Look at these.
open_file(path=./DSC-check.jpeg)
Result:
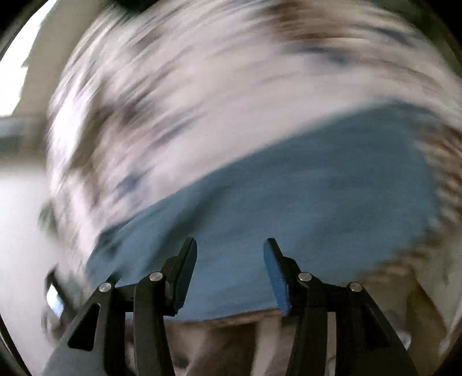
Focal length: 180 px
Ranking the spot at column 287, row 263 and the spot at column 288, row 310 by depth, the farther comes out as the spot at column 287, row 263.
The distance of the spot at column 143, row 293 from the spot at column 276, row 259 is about 7.0 centimeters.
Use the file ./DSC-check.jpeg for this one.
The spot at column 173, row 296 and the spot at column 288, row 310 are 5.1 centimeters apart.
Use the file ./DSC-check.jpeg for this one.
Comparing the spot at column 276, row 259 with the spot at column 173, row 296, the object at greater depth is the spot at column 276, row 259.
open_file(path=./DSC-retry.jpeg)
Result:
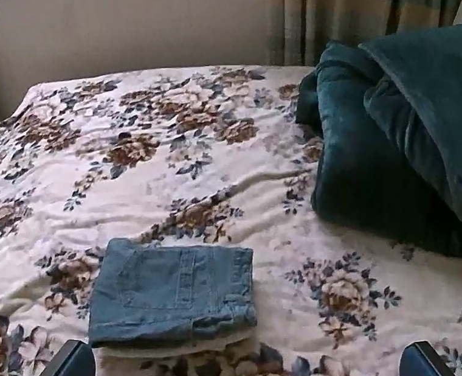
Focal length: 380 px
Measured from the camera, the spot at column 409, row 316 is 65.4 centimeters away.
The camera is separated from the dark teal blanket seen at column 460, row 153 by 64.6 centimeters.
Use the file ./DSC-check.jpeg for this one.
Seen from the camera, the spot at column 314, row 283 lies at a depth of 6.6 centimeters.
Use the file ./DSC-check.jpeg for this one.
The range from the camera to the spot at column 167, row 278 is 7.6 centimeters.
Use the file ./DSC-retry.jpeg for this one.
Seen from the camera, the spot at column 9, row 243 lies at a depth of 83.4 centimeters.
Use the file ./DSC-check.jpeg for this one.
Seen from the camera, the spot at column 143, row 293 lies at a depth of 6.3 centimeters.
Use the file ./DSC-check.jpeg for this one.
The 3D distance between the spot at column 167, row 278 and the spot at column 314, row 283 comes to 6.8 centimeters.
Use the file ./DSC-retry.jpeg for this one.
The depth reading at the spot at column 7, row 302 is 69.0 centimeters.
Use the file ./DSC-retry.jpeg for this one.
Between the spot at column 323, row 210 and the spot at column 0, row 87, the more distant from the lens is the spot at column 0, row 87.
